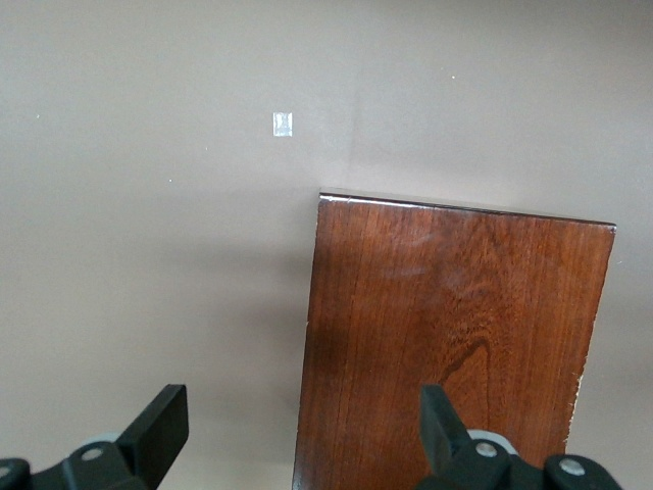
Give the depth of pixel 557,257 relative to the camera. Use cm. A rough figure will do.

34

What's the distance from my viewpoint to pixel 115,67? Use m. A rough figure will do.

0.50

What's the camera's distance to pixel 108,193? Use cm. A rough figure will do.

53

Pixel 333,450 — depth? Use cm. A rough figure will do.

37

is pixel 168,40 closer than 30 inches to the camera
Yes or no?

Yes.

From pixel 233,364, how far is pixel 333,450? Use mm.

251

